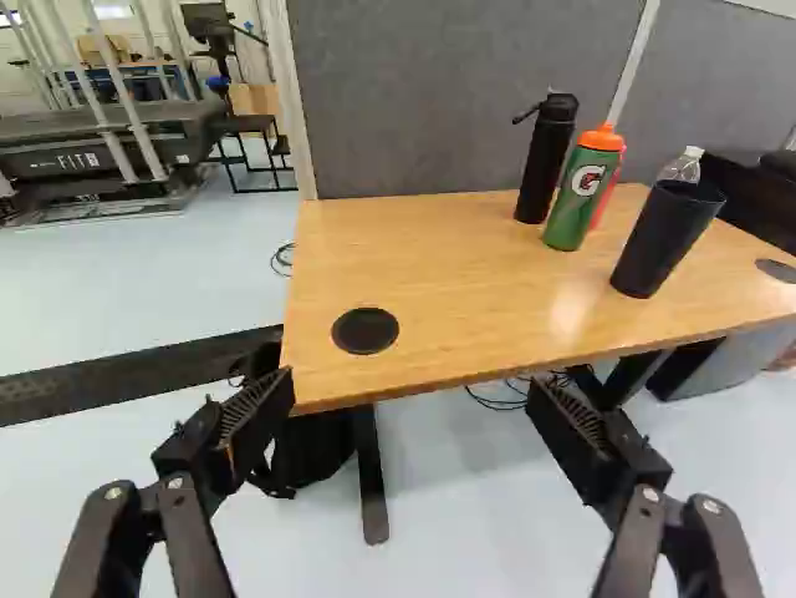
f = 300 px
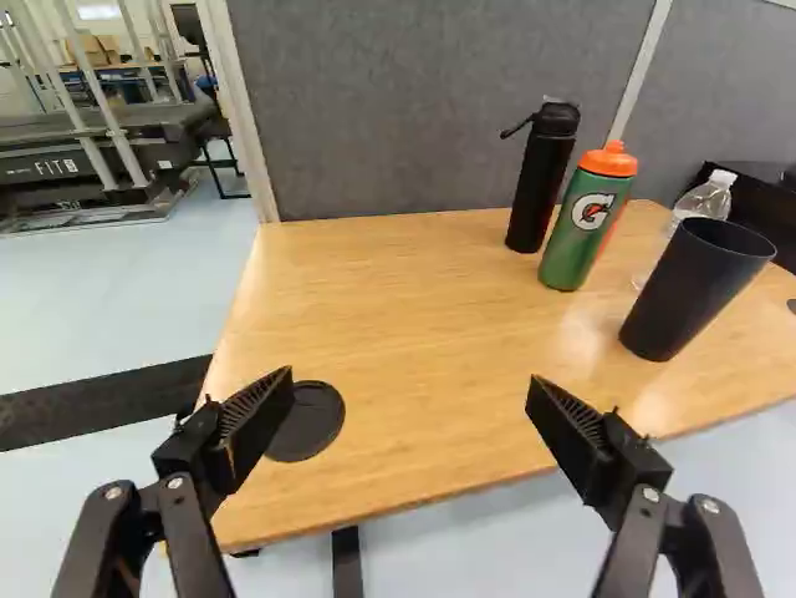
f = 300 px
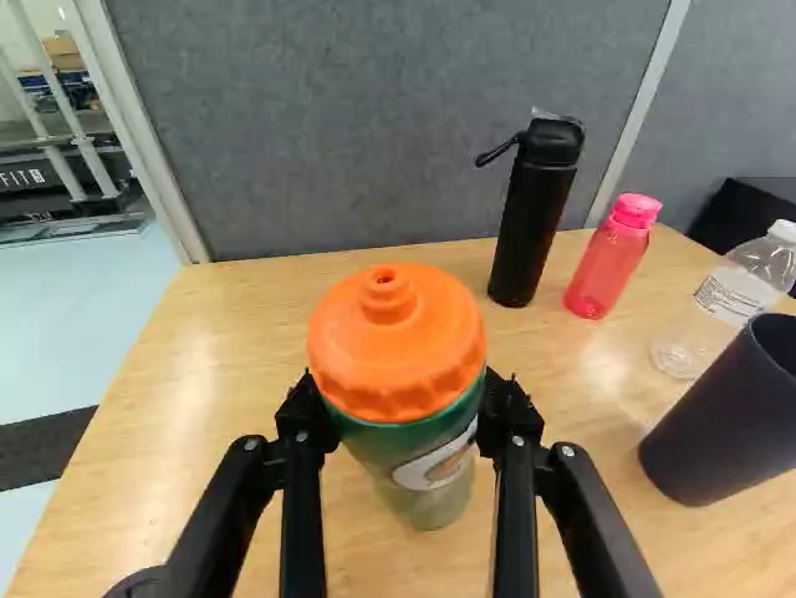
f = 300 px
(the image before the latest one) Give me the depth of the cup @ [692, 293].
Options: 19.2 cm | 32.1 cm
32.1 cm
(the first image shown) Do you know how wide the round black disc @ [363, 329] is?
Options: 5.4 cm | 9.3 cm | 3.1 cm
9.3 cm
